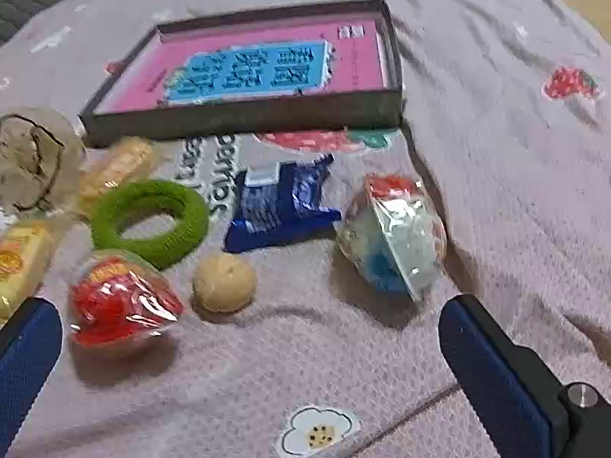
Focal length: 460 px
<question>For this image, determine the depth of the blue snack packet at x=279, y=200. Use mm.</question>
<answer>Roughly 270mm from the viewpoint.</answer>
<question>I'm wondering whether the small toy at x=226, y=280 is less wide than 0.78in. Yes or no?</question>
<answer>no</answer>
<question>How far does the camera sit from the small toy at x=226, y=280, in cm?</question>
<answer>It's 22.5cm away.</answer>
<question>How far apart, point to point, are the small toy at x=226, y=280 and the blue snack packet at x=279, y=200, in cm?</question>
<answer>They're about 6.6cm apart.</answer>
